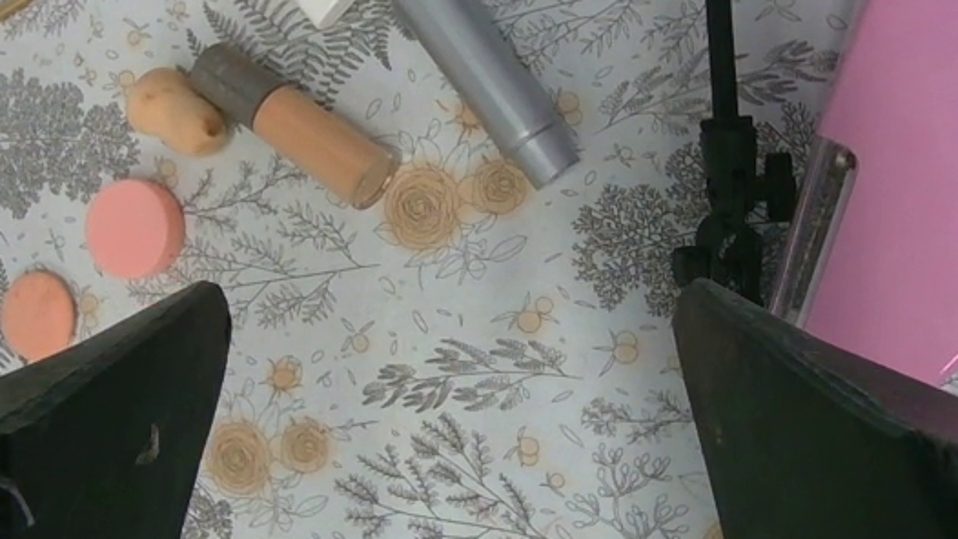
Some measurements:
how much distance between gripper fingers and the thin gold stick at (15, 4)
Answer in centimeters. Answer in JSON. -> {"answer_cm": 44.2}
